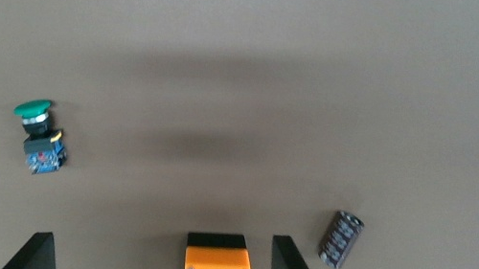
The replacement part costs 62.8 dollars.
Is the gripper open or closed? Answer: It is open.
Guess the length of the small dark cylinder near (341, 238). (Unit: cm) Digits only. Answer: 6.7
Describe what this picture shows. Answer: A plain greyish surface seen from above holds a small item with a round green top at the left and a small dark patterned item at the lower right, with black and orange gripper parts along the bottom edge.
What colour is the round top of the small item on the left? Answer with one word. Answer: Green
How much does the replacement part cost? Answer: The replacement part costs 62.8 dollars.
